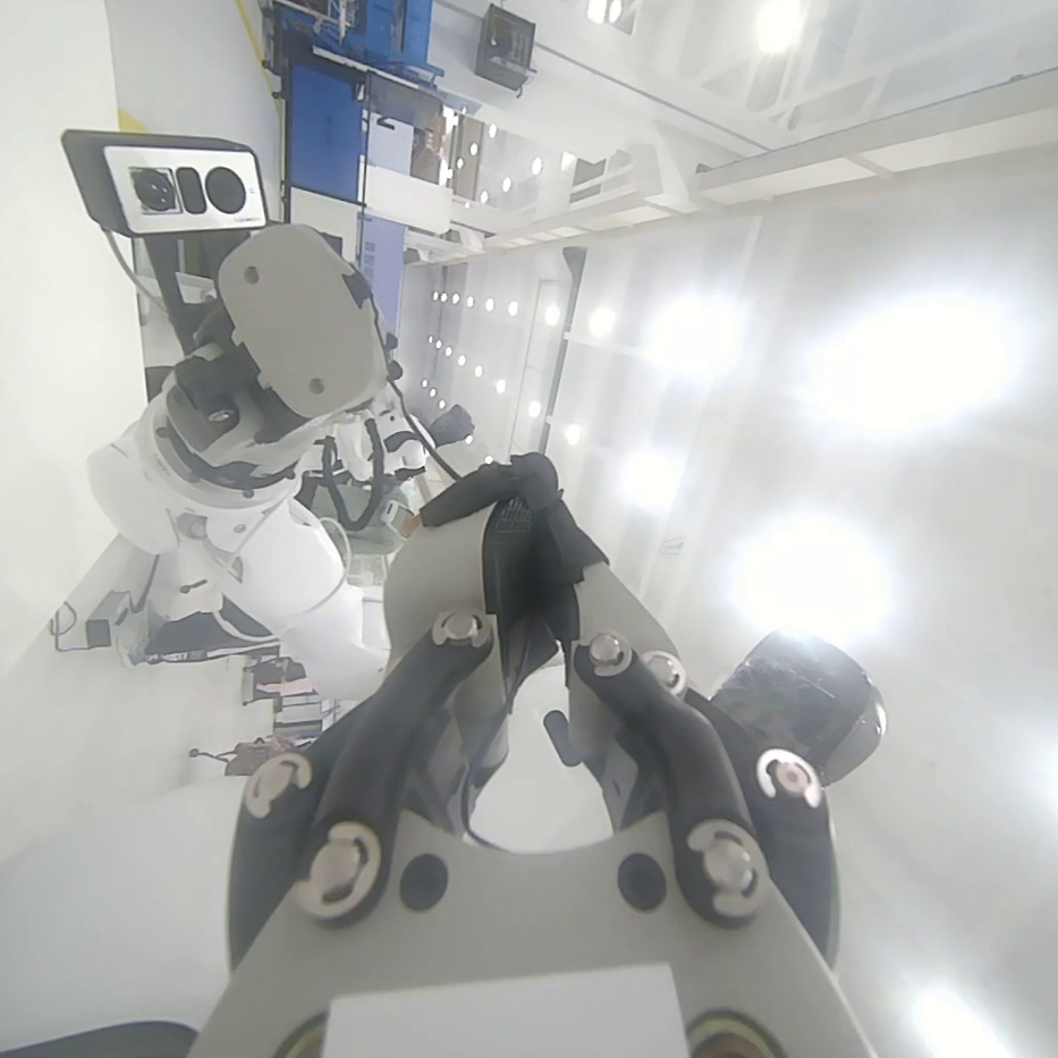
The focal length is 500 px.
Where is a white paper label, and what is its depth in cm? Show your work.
Position in the image: (498, 1042)
Edge pixels: (322, 1043), (686, 1043)
Span in the image = 686 - 322 = 364 px
Real span ~ 3.5 cm
Distance from the camera = focal length * real span / span in the image = 500 * 3.5 / 364 = 4.8 cm
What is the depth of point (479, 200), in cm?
646.5
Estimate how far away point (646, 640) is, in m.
0.098
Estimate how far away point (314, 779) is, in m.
0.074
